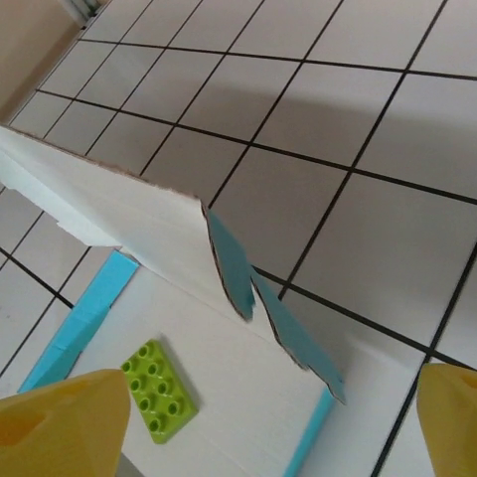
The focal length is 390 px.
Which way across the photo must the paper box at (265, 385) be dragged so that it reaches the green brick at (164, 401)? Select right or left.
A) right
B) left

B) left

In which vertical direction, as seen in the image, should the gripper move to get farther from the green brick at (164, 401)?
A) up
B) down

A) up

